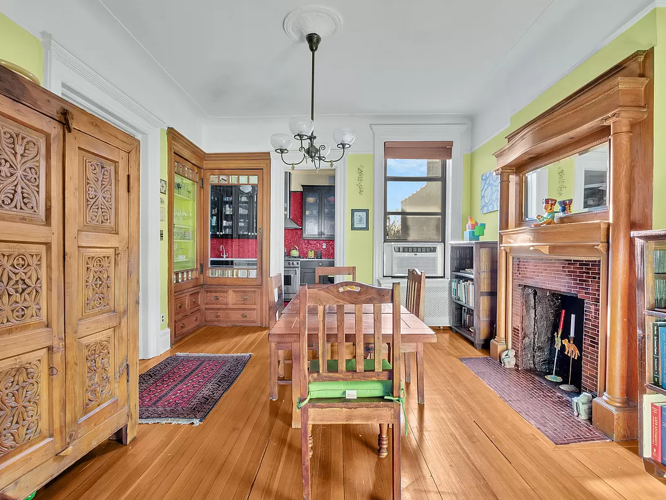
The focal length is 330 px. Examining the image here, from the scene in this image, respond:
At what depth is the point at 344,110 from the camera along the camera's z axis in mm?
4440

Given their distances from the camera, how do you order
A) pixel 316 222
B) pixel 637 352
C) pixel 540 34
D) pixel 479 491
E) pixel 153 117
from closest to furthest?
pixel 479 491 → pixel 637 352 → pixel 540 34 → pixel 153 117 → pixel 316 222

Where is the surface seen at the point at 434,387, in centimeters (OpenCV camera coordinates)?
(84, 114, 273)

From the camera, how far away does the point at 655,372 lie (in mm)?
1678

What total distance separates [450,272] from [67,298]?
426cm

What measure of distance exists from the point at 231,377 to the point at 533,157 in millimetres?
3371

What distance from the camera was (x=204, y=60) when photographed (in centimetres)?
319

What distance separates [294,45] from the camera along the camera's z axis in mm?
2954

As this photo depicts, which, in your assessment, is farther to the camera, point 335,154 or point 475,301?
point 335,154

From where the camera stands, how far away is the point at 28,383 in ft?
4.49

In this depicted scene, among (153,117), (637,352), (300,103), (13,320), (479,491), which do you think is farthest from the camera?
(300,103)

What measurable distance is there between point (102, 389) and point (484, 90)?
177 inches

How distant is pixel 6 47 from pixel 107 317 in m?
1.67

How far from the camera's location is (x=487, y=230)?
4146 mm

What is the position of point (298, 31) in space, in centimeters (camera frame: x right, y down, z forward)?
(-29, -183, 274)

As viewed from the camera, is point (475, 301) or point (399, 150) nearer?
point (475, 301)

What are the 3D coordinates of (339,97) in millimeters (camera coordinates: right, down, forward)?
(82, -1869, 4009)

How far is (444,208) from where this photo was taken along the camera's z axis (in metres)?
4.87

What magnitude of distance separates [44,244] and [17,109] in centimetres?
56

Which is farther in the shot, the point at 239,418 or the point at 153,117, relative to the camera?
the point at 153,117

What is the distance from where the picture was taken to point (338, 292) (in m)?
1.49

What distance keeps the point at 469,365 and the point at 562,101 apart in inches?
94.7

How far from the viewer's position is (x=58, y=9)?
2193mm
